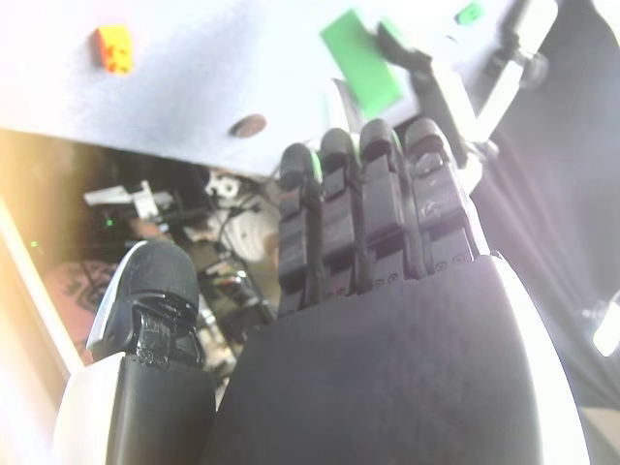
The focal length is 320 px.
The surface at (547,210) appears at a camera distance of 74.2 cm.
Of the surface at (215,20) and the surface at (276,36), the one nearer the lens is the surface at (215,20).
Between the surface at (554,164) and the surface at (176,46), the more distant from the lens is the surface at (554,164).
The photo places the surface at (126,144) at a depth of 31.9 cm.
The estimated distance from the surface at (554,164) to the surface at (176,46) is 80.7 cm.
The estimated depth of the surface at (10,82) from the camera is 19.4 cm.
